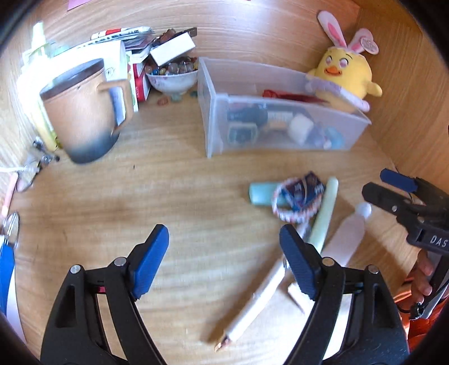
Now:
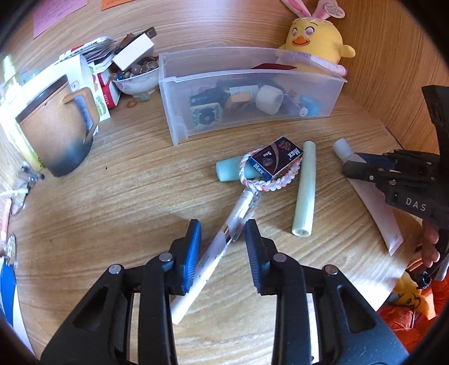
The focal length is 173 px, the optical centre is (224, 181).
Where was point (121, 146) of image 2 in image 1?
[151, 147]
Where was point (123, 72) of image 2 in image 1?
[159, 67]
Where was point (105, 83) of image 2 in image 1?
[139, 75]
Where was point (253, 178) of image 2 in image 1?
[283, 207]
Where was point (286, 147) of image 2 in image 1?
[313, 182]
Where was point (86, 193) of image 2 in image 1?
[109, 189]
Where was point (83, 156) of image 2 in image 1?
[108, 148]
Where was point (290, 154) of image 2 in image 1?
[315, 189]
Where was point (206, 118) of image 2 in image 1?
[242, 137]
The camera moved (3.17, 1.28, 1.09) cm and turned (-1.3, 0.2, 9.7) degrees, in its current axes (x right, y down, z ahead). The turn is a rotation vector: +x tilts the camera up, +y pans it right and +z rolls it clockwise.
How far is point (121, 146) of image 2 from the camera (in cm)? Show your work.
Match in image 1: (151, 147)
Lens distortion: too large to triangulate
Depth by eye ≈ 19.0 cm
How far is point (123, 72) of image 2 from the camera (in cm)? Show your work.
Match in image 1: (159, 67)
Lens distortion: too large to triangulate
Depth by eye ≈ 21.8 cm
